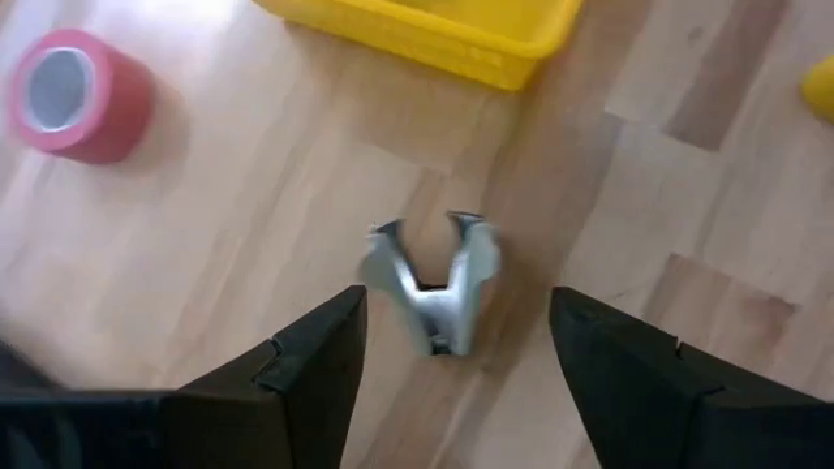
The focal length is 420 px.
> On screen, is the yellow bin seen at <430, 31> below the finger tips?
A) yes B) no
B
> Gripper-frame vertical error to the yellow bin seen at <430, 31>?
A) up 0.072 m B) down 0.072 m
A
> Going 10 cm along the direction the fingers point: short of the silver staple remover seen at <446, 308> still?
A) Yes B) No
B
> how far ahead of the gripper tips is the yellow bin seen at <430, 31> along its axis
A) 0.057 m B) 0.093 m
A
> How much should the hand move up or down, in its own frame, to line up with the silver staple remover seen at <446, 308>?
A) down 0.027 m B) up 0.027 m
A
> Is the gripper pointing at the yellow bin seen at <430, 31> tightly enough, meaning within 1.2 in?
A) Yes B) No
B
